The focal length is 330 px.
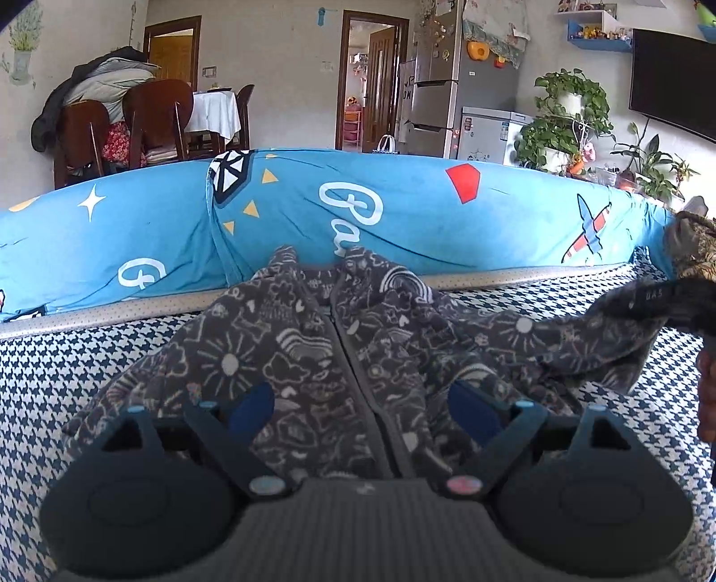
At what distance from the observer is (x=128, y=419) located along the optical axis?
0.241ft

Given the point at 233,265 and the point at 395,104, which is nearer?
the point at 233,265

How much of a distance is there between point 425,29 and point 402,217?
2.572 m

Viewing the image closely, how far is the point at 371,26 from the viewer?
336.6 centimetres

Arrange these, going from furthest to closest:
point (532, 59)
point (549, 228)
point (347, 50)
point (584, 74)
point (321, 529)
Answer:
point (347, 50) > point (532, 59) > point (584, 74) > point (549, 228) > point (321, 529)

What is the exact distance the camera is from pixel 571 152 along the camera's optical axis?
1380 mm

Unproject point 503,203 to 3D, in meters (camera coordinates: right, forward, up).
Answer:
(0.220, 0.483, 0.169)

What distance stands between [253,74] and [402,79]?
1842mm

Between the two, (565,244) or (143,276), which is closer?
(143,276)

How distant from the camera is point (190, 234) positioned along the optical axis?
372 millimetres

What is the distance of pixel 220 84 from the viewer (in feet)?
9.966

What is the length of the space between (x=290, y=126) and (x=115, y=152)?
2819 mm

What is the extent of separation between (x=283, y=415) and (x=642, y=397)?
15.90 inches

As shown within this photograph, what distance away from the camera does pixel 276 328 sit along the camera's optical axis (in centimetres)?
28.8

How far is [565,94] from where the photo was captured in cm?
125.8

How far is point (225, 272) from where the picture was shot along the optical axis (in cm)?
39.5

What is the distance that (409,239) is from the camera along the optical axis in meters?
0.455

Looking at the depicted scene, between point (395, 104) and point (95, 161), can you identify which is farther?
point (395, 104)

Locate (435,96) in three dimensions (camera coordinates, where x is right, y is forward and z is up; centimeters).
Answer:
(51.8, 205.9, 156.6)

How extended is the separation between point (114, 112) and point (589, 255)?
1.898 meters

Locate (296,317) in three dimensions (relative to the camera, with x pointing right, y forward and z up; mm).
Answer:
(-66, 317, -8)

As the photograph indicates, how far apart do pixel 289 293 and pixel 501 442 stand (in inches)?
10.91

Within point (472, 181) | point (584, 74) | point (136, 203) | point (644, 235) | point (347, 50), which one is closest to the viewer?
point (136, 203)
